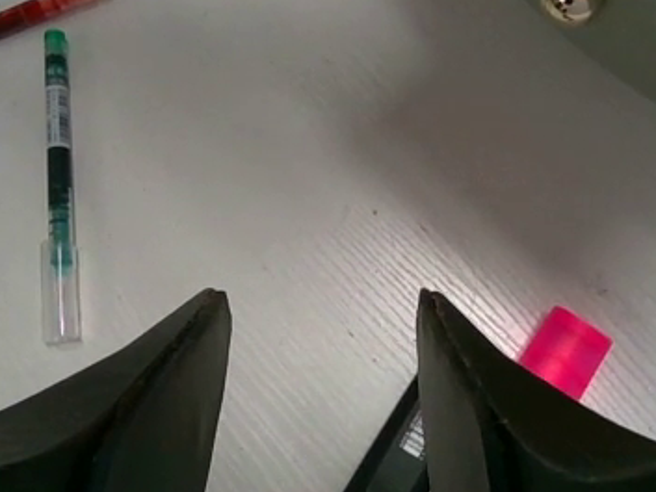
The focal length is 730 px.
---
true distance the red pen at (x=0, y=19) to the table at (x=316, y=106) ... 6 inches.
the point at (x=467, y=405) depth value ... 4 inches.
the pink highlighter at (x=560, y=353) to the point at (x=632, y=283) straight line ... 2 inches.
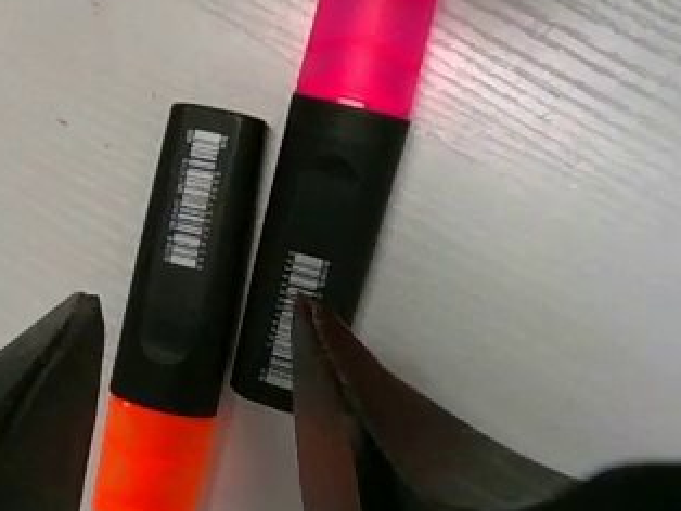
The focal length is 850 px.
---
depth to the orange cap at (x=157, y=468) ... 8 inches.
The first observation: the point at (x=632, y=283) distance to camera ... 11 inches.
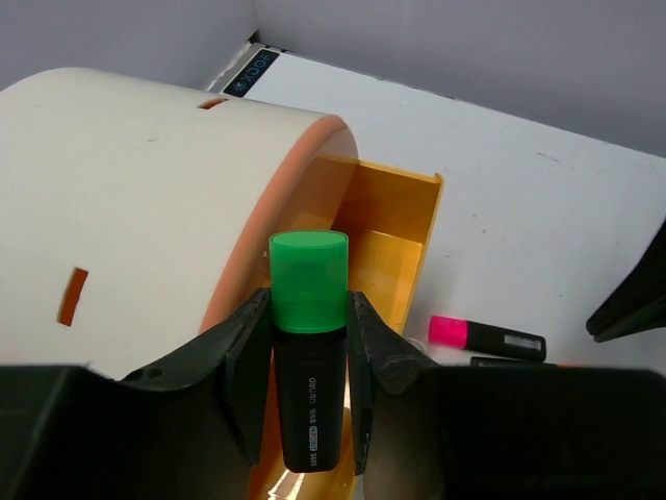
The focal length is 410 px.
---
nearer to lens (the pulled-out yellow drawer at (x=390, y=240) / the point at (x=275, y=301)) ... The point at (x=275, y=301).
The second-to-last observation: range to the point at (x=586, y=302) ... 8 inches.
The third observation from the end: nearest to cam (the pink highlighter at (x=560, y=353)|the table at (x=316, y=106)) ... The pink highlighter.
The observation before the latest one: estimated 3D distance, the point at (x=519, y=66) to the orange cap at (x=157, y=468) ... 5 inches.
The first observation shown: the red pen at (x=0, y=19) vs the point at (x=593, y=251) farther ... The red pen at (x=0, y=19).
